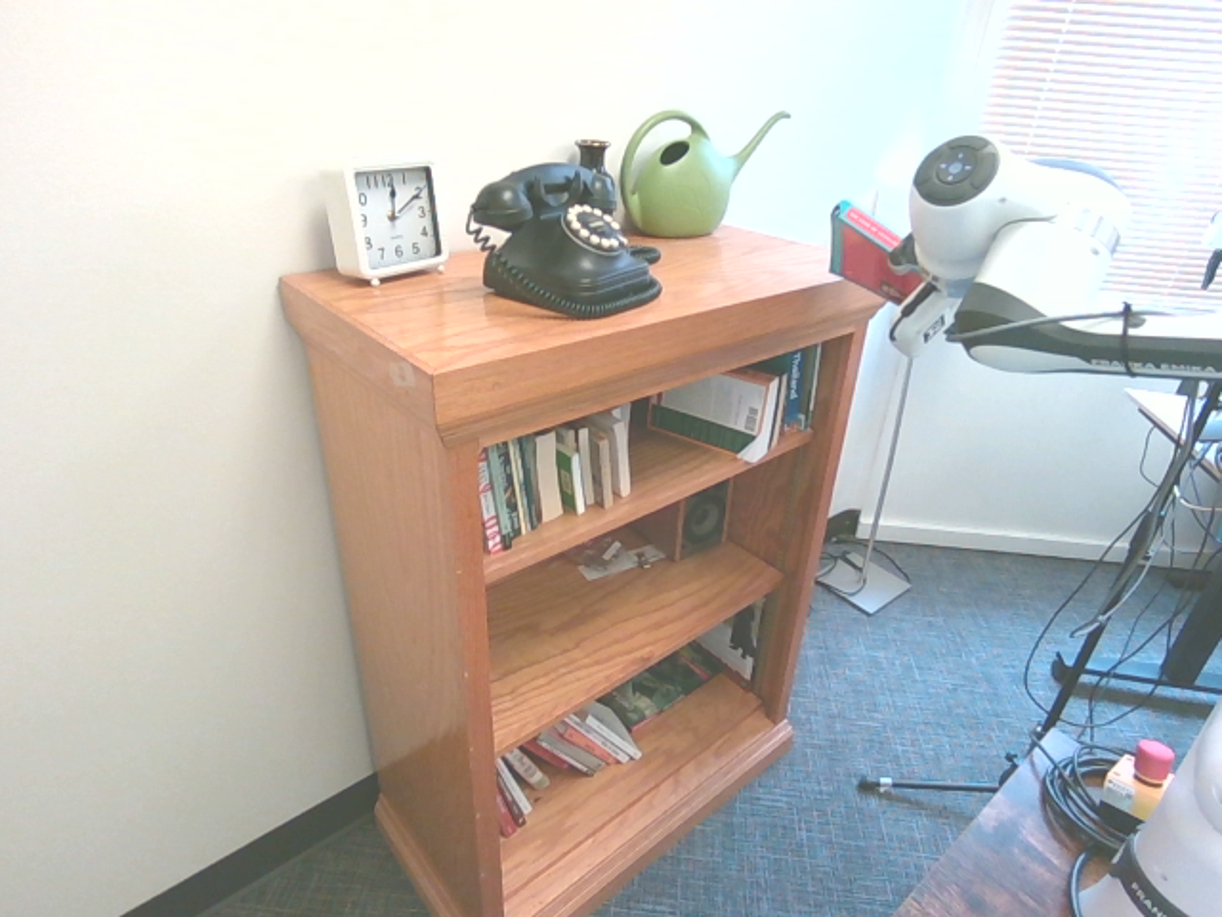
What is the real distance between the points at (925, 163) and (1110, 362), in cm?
22.9
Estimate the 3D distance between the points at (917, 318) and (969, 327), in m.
0.16
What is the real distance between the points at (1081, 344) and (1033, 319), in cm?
4.1
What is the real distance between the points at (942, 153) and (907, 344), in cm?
23.4
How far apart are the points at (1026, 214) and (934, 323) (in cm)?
20.2
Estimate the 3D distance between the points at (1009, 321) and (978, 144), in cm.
15.5
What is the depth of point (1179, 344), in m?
0.56
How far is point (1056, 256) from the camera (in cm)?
63.6
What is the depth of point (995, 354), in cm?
66.3
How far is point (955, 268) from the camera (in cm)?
75.1
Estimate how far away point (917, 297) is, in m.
0.81
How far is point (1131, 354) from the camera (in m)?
0.59
